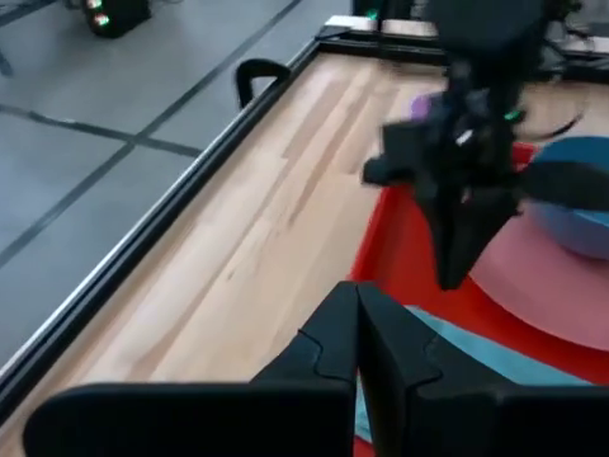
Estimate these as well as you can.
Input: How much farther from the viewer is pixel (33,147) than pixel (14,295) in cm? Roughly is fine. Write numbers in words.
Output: seventy-one centimetres
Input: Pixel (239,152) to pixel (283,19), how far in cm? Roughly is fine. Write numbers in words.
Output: three hundred nine centimetres
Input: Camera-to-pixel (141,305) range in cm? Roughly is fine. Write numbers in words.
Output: forty-three centimetres
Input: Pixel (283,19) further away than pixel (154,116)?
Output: yes
